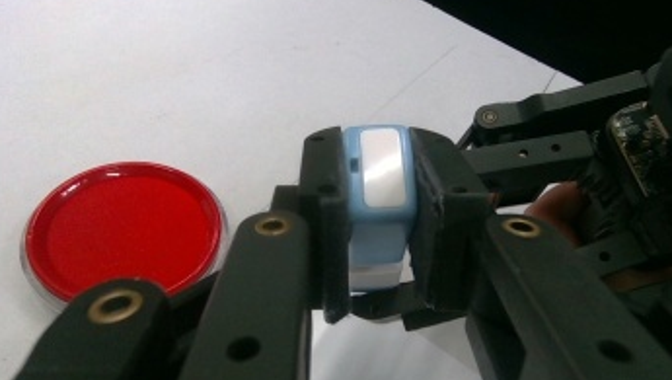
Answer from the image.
Question: Which sits further from the lens, point (404, 357) or point (343, 277)? Answer in a sentence.
Answer: In terms of distance to the camera, between point (343, 277) and point (404, 357) the larger belongs to point (404, 357).

Question: From point (343, 277), how far is point (312, 215)? Answer in a sentence.
Answer: As the crow flies, point (343, 277) to point (312, 215) is 1.5 cm.

Question: Depth to point (445, 154), please. Answer in a sentence.
Answer: The scene depth at point (445, 154) is 9.7 cm.

Question: Work out how far point (534, 246) is from the camera's viewpoint. Answer in a sentence.
Answer: Point (534, 246) is at a depth of 7.1 cm.

Question: what depth is point (482, 228) at
Answer in a sentence.
Answer: Relative to the camera, point (482, 228) sits at a depth of 8.3 cm.

